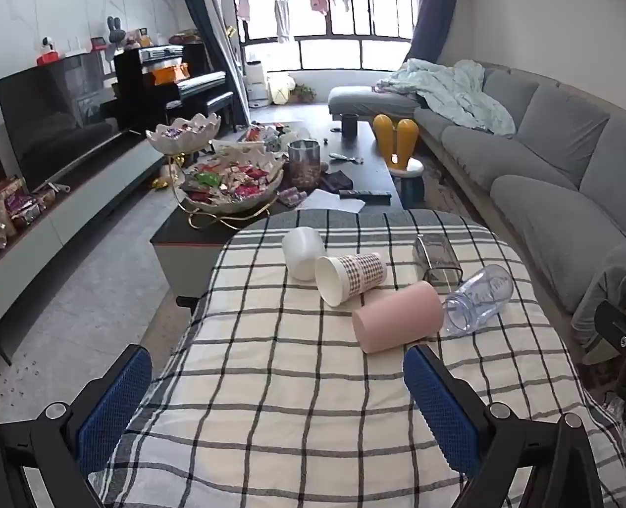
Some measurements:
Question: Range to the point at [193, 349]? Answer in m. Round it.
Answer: 0.39 metres

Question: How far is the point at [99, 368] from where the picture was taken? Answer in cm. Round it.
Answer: 84 centimetres

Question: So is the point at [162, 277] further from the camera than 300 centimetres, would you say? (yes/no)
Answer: no

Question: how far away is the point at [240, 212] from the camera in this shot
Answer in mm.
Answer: 752 millimetres

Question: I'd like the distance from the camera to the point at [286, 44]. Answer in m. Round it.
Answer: 3.79 metres

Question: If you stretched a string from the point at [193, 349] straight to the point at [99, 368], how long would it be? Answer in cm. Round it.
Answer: 80 centimetres

